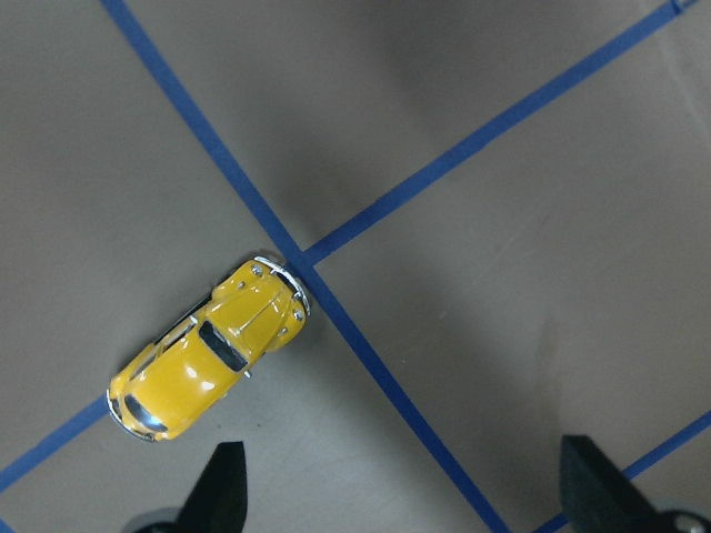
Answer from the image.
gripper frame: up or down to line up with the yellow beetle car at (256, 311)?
Go up.
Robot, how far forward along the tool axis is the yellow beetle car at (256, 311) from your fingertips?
That'd be 11.0 centimetres.
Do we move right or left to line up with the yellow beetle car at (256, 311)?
left
